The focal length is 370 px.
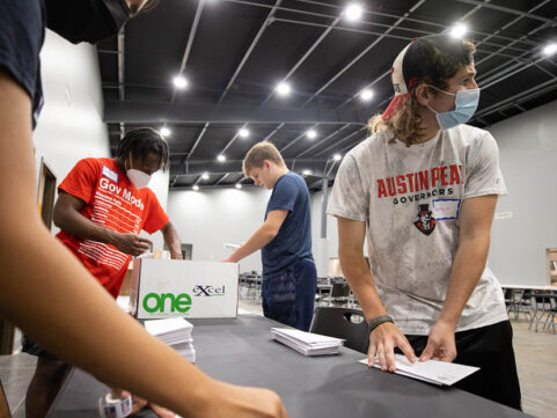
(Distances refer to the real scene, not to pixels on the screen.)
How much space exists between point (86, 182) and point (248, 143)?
995cm

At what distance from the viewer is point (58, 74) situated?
4.13m

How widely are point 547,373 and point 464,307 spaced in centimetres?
349

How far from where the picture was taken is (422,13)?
6.18 metres

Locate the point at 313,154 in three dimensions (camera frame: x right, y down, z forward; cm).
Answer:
(120, -186, 1311)

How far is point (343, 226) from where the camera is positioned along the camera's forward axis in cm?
130

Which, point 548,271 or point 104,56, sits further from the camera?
point 548,271

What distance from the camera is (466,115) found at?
4.13ft

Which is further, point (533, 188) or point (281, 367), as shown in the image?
point (533, 188)

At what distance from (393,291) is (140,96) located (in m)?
8.63

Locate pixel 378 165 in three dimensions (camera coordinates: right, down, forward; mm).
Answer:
(339, -147, 1289)

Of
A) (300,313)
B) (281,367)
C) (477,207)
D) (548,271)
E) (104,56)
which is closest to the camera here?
(281,367)

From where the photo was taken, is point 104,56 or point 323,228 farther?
point 323,228

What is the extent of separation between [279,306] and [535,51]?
315 inches

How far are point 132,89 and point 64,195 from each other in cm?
771

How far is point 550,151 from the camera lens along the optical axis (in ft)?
31.5

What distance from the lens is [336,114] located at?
931cm

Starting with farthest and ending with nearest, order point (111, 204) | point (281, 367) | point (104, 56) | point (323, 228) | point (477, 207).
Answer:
point (323, 228) > point (104, 56) > point (111, 204) > point (477, 207) > point (281, 367)

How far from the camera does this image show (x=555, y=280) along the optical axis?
9.23 meters

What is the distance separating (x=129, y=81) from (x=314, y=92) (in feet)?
13.1

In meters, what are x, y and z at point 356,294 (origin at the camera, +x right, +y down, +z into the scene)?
(0.25, 0.27, 1.17)

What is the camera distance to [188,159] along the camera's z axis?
1291 cm

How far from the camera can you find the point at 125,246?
1444 millimetres
